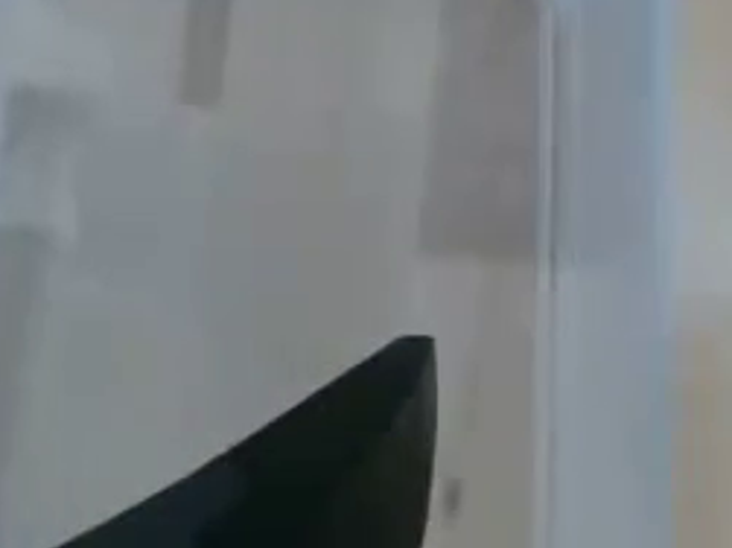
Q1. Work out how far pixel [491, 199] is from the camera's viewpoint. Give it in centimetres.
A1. 20.0

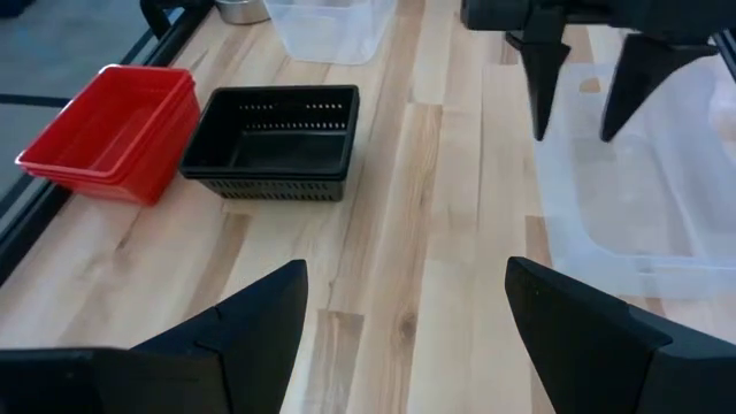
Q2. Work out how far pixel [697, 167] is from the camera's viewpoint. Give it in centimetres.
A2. 35.9

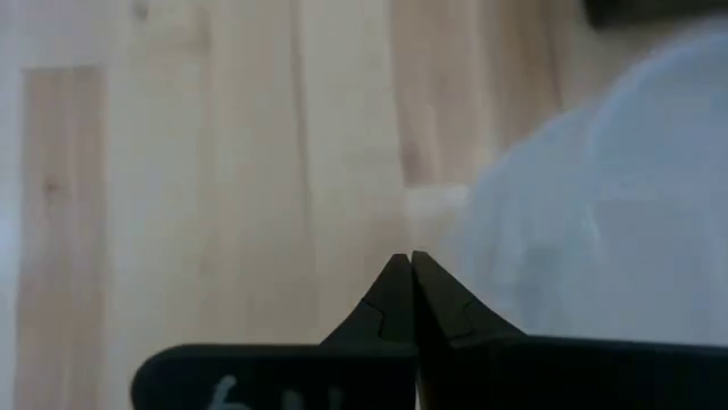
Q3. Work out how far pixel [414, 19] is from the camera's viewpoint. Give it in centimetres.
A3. 18.4

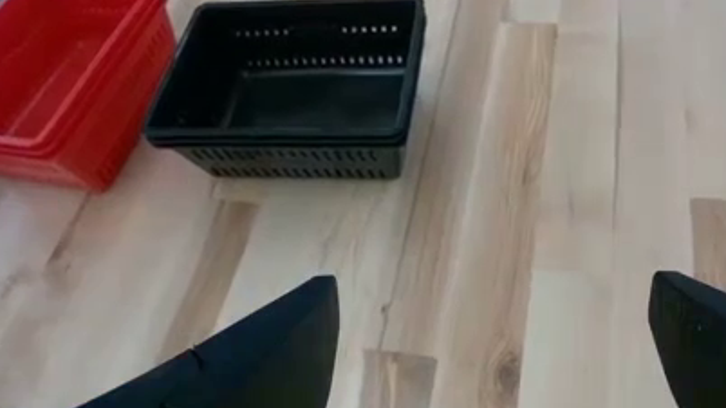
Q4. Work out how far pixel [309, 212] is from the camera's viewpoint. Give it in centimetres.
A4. 38.0

